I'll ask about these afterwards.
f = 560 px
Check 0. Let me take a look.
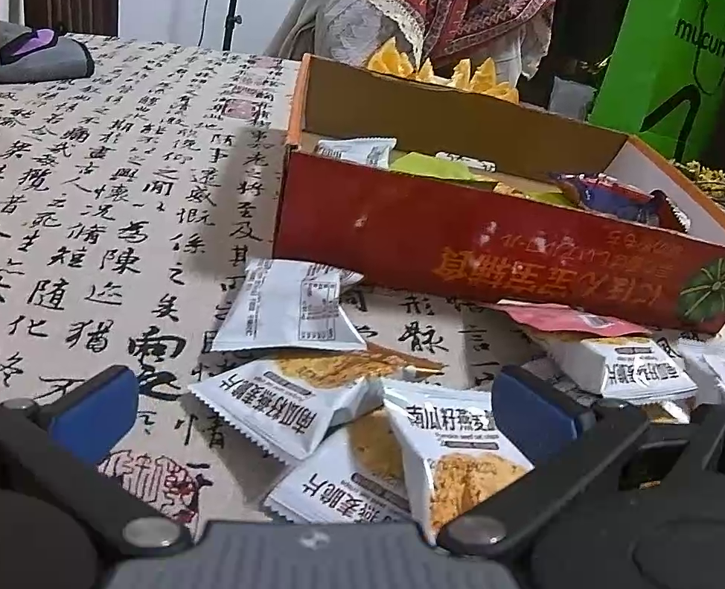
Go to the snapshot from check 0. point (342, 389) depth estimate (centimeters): 19.5
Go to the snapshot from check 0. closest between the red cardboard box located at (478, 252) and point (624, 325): point (624, 325)
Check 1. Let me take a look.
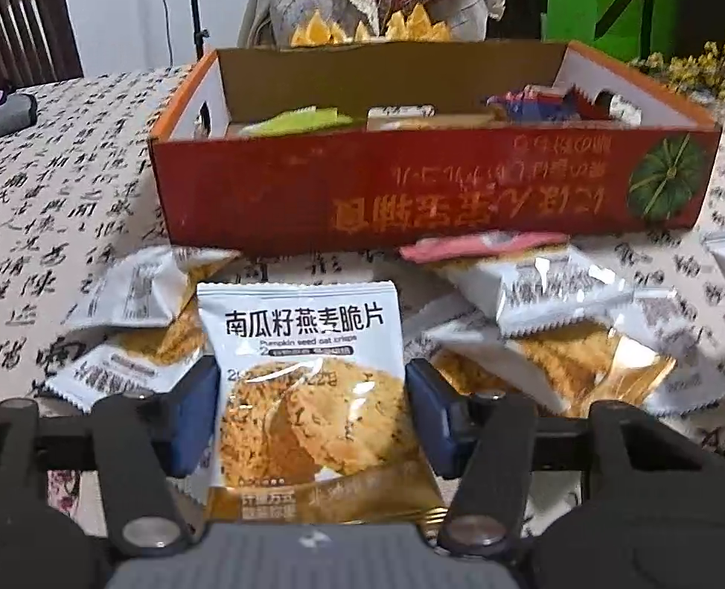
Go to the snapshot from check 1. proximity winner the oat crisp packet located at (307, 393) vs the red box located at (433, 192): oat crisp packet
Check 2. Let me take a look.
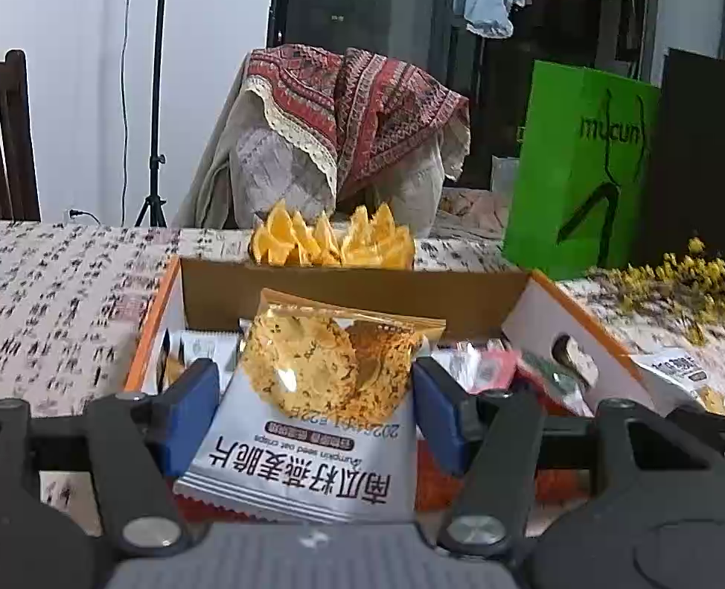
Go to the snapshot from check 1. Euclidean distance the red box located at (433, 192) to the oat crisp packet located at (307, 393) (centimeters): 16.2
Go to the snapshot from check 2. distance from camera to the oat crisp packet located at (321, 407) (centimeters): 14.4
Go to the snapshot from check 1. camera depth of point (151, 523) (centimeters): 6.3
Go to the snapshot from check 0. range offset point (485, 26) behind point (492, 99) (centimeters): 65.2
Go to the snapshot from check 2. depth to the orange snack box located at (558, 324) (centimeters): 45.1
